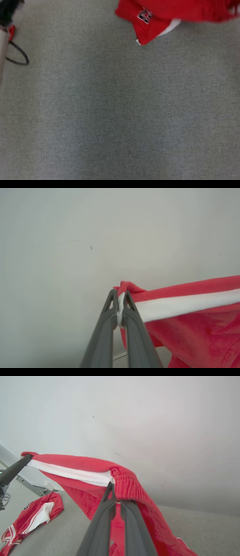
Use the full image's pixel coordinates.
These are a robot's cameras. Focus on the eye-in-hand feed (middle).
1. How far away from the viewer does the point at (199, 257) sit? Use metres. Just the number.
0.377
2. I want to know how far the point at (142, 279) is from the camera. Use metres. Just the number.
0.345
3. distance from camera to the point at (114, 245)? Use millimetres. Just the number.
271
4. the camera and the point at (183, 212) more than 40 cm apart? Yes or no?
no
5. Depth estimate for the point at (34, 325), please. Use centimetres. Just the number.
30.5
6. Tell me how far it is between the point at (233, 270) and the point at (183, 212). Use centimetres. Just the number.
35.9
